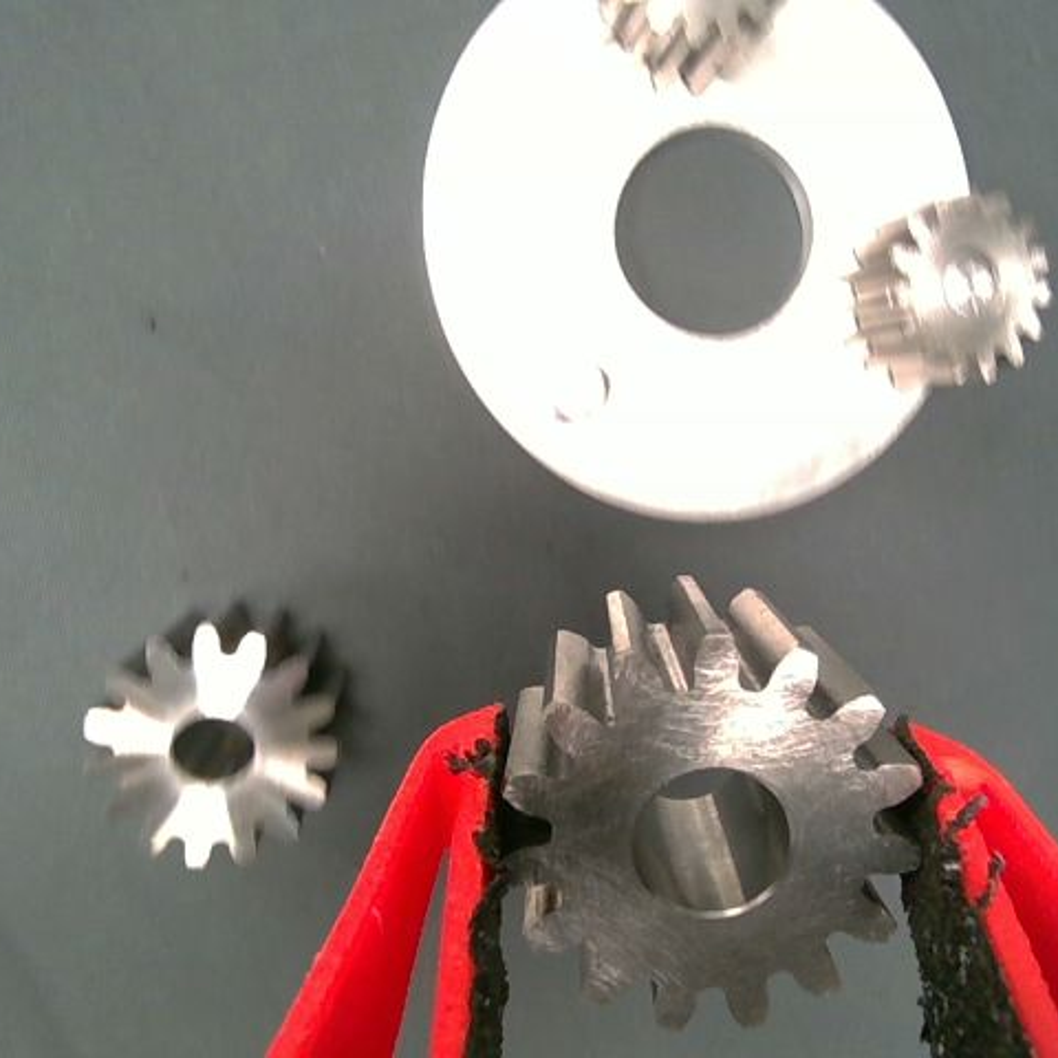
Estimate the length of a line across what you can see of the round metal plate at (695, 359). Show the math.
True span ~ 10.2 cm
Edge pixels: (695, 98), (695, 521)
Span in pixels = 521 - 98 = 423 px
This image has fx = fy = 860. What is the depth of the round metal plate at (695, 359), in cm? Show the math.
Distance = focal length * true span / span in pixels = 860 * 10.2 / 423 = 20.7 cm
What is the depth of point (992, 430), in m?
0.242
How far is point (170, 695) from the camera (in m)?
0.176
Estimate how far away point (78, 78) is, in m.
0.182
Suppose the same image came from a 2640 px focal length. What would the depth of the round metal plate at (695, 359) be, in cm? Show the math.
Distance = focal length * true span / span in pixels = 2640 * 10.2 / 423 = 63.7 cm
